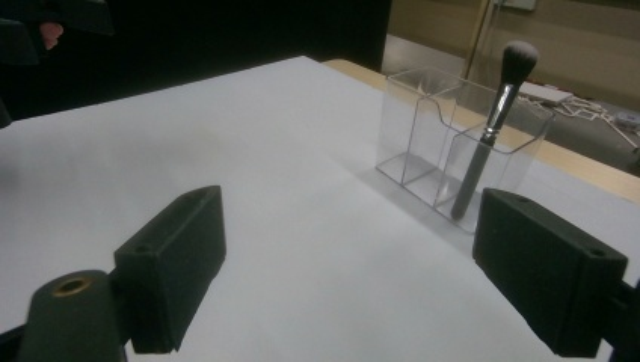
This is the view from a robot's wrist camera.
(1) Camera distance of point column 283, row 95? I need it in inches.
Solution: 19.9 inches
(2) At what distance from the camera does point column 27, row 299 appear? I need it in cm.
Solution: 23.2 centimeters
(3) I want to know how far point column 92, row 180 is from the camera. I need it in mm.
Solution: 338 millimeters
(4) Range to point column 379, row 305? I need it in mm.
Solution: 233 millimeters
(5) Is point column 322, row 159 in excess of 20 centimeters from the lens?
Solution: yep
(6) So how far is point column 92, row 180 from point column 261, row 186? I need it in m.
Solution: 0.177 meters
